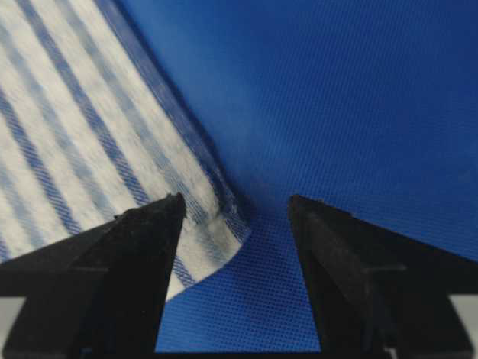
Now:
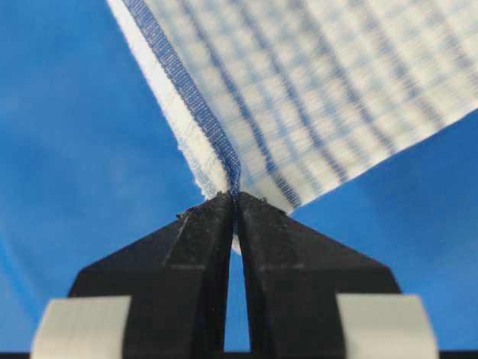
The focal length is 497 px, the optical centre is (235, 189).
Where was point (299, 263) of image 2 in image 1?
on the gripper
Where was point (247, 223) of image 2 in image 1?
on the gripper
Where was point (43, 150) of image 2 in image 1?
out of view
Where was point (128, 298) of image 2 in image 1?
on the gripper
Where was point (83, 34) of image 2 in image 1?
out of view
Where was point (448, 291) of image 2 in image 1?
out of view
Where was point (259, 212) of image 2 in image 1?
on the gripper
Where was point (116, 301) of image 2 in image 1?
on the gripper
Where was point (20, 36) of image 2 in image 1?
out of view
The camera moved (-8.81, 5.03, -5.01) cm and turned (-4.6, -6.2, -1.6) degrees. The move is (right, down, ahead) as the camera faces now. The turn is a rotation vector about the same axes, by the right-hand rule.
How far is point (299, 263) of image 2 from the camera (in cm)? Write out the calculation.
Same point in image 1: it moves with the camera, so can't triangulate
Estimated depth ≈ 9.1 cm
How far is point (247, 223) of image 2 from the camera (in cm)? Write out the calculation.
Same point in image 1: it moves with the camera, so can't triangulate
Estimated depth ≈ 12.3 cm
